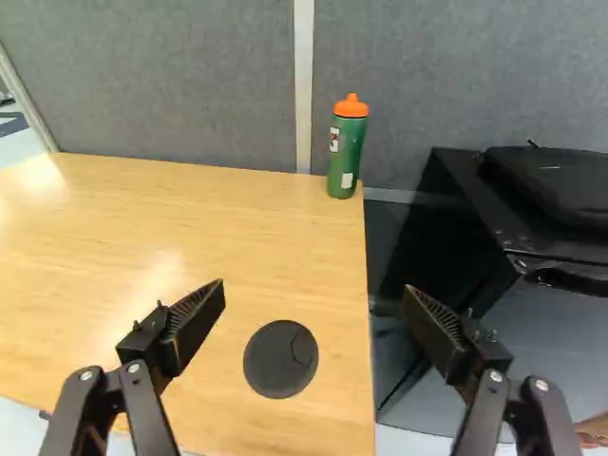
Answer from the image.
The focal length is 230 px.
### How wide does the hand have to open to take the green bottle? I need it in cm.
around 7 cm

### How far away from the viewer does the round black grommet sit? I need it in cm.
around 28 cm

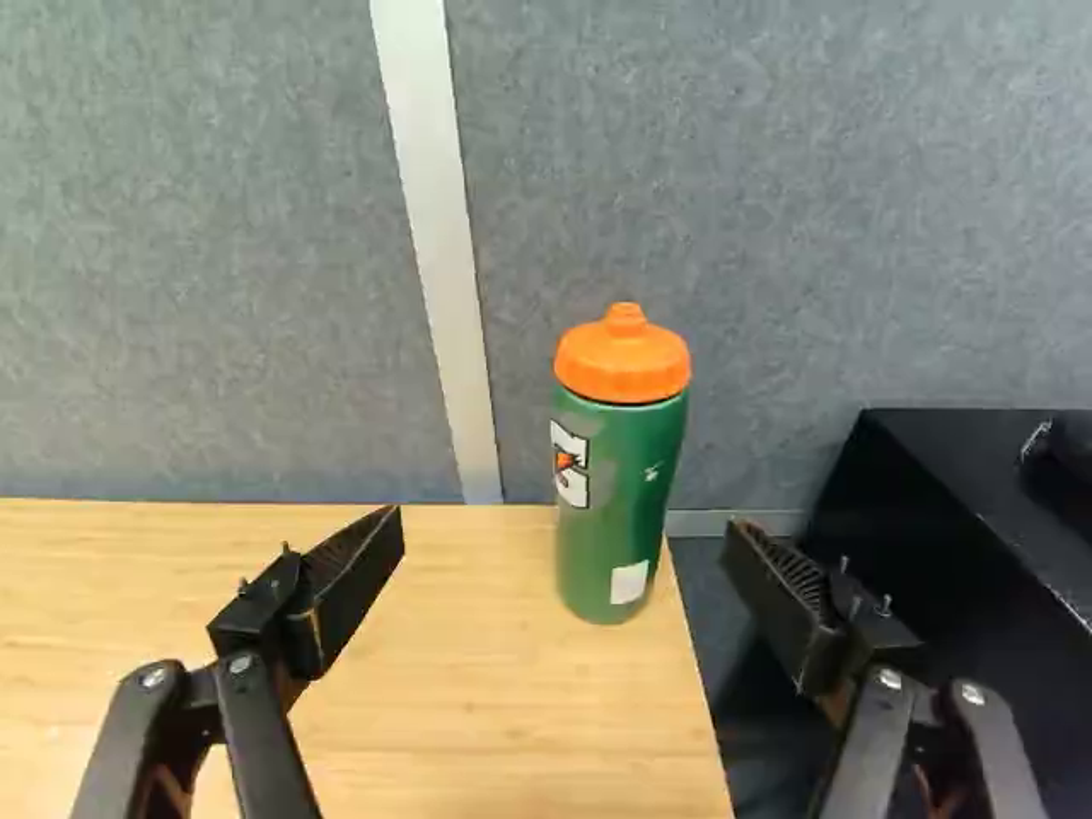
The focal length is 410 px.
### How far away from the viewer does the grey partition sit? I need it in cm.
around 29 cm

